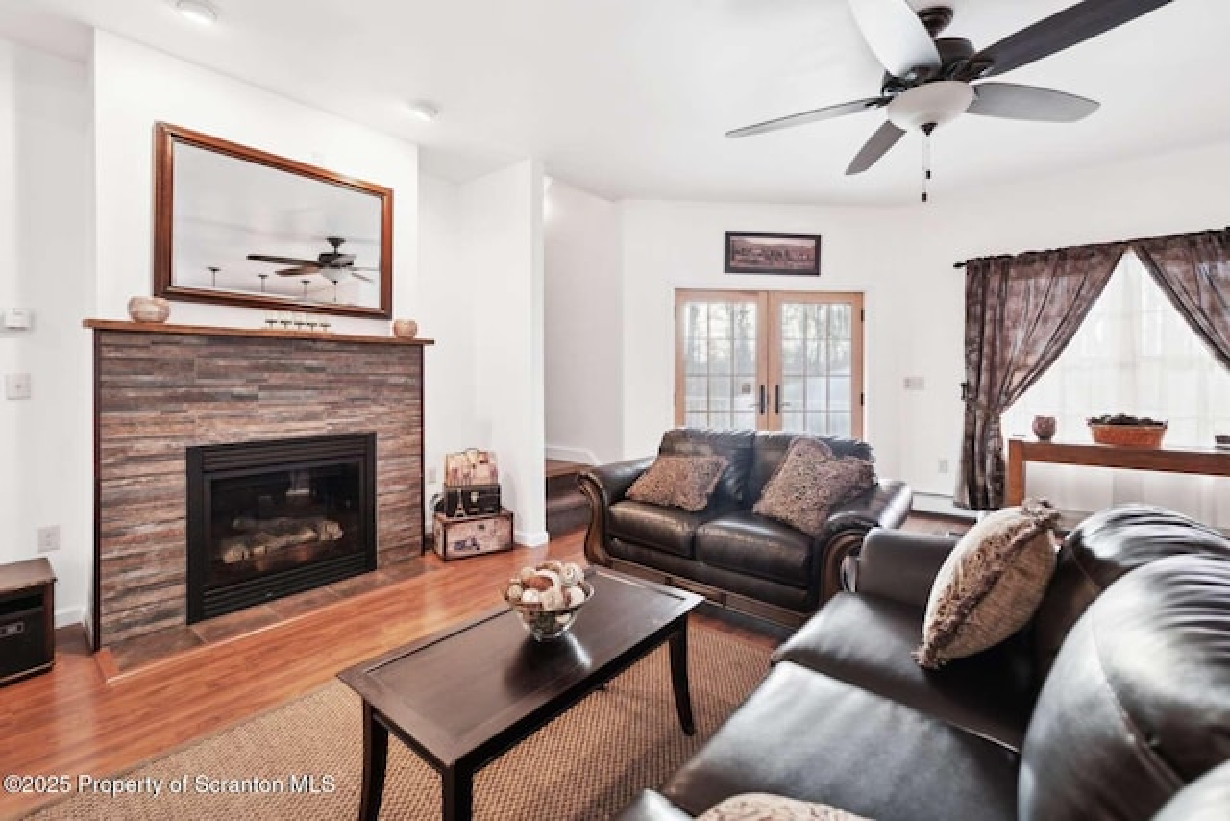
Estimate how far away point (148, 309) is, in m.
2.480
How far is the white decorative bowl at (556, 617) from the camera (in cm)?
156.6
